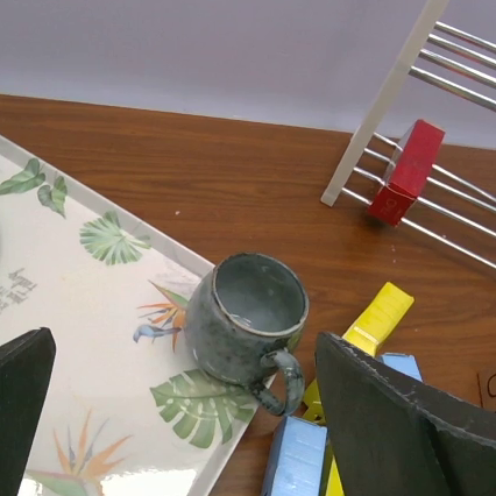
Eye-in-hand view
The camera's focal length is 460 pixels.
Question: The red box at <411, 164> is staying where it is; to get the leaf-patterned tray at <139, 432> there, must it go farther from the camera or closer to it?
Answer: farther

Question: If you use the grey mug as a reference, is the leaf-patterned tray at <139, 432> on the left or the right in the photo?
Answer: left

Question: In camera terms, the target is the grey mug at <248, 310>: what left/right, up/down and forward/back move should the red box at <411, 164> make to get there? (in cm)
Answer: 20.9 centimetres left; 16.3 centimetres down; 12.9 centimetres back

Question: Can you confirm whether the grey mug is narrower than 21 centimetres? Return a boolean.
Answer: true

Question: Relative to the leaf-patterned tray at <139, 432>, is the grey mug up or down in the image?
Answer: up

